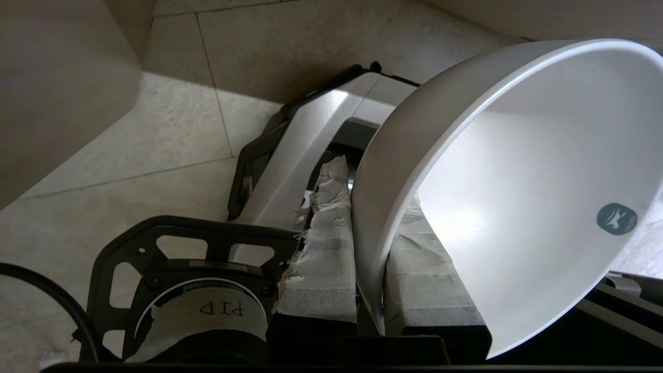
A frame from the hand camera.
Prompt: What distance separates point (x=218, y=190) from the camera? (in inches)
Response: The distance from the camera to point (x=218, y=190) is 34.7 in.

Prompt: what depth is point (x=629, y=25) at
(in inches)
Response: From where the picture was taken, point (x=629, y=25) is about 21.6 in away.

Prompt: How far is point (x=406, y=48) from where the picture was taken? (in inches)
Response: The camera sees point (x=406, y=48) at a depth of 33.9 in.

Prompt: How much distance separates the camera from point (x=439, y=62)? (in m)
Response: The depth of point (x=439, y=62) is 0.901 m.

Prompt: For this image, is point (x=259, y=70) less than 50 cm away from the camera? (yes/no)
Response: No

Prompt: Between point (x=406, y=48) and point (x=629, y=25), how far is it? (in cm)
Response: The Euclidean distance from point (x=629, y=25) to point (x=406, y=48) measures 44.1 cm.

